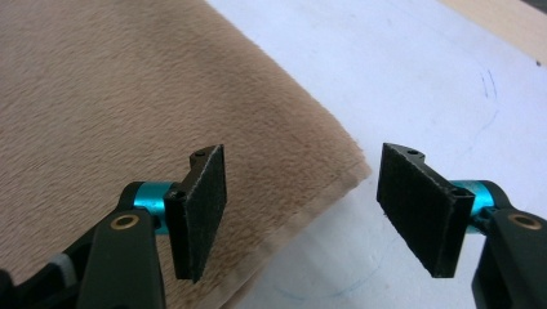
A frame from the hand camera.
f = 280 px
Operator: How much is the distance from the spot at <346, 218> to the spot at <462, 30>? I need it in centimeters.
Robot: 15.4 cm
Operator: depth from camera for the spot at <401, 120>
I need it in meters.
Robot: 0.155 m
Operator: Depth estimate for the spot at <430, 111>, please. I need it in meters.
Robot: 0.158 m
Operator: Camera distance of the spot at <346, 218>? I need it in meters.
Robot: 0.133 m
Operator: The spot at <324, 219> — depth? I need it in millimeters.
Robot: 133 mm
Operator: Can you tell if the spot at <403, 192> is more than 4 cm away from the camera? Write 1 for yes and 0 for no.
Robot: 1
